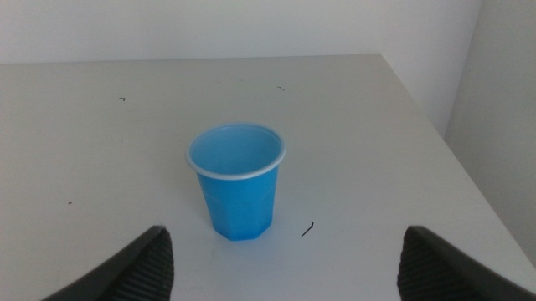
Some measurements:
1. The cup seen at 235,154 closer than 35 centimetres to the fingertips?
Yep.
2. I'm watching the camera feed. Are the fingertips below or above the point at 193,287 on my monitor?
Above.
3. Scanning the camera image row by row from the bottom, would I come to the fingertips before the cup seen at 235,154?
Yep.
